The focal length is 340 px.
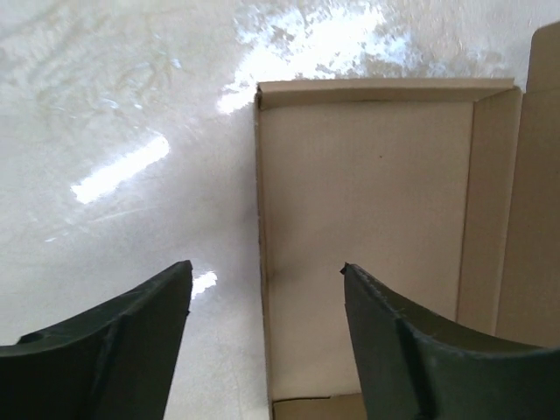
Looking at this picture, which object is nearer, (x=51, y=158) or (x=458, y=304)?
(x=51, y=158)

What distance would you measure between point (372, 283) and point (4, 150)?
196 millimetres

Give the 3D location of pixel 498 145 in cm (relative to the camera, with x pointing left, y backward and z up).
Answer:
(-11.6, -18.5, 3.7)

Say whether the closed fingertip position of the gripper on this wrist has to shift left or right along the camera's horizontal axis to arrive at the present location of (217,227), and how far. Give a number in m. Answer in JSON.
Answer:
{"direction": "left", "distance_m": 0.032}

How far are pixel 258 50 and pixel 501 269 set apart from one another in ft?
0.588

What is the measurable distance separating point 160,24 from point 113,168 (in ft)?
0.260

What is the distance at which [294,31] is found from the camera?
0.182m

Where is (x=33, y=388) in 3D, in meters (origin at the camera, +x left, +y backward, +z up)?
(0.040, -0.053, -0.028)

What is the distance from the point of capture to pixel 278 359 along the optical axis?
22.2 centimetres

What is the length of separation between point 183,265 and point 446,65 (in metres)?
0.182

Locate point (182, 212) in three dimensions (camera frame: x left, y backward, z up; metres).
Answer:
(0.059, -0.195, 0.000)

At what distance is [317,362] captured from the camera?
22.6 centimetres

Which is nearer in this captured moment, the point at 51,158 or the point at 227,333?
the point at 51,158

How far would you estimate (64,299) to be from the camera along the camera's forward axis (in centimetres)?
19.7

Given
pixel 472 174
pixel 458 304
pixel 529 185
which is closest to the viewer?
pixel 529 185

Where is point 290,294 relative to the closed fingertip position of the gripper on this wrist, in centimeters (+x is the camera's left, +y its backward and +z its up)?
(-1.1, -6.5, -2.7)

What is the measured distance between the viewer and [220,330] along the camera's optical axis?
0.213 metres

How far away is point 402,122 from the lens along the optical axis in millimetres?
199

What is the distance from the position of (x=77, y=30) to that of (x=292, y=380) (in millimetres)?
238

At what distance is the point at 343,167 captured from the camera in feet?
0.659

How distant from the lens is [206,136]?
188mm

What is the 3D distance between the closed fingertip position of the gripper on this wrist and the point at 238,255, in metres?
0.059

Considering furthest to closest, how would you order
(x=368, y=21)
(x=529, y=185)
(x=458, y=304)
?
(x=458, y=304) → (x=368, y=21) → (x=529, y=185)

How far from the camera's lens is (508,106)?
0.176 meters

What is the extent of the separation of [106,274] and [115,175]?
0.191 ft

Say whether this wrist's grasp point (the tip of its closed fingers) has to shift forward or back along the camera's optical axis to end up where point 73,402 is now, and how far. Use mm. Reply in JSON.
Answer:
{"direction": "back", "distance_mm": 85}

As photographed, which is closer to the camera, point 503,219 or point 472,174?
point 503,219
